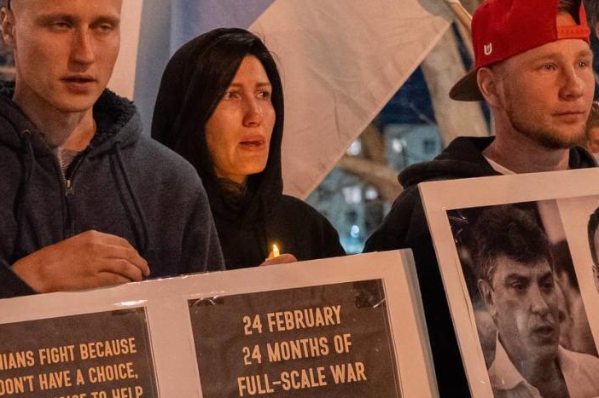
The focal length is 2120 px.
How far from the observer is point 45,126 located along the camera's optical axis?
457 centimetres

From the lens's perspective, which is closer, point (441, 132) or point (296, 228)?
point (296, 228)

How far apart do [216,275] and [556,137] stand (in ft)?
4.95

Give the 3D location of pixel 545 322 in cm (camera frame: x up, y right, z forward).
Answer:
(-26, 51, 439)

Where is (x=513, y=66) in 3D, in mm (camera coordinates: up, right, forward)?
(340, 549, 5453)

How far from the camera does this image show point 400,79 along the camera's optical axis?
7.30 metres

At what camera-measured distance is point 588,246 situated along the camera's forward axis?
460cm

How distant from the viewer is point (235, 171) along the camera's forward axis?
6169mm

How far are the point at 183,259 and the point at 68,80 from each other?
500 mm

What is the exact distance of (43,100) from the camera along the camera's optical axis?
453 centimetres

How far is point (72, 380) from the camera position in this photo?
12.8 ft

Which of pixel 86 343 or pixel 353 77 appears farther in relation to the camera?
pixel 353 77

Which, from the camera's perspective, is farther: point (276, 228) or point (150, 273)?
point (276, 228)

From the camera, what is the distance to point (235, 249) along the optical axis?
19.7 ft

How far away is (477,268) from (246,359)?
577 millimetres

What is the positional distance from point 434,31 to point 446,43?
3.52 metres

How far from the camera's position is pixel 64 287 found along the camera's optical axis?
4004 mm

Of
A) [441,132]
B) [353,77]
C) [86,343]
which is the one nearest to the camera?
[86,343]

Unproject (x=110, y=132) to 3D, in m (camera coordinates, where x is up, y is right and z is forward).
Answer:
(0.15, -0.42, 4.66)

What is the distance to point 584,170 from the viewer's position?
474cm

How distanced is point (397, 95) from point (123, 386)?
716 centimetres

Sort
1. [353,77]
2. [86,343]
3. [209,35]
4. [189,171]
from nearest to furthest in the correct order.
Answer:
[86,343] → [189,171] → [209,35] → [353,77]

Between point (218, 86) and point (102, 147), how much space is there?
1512mm
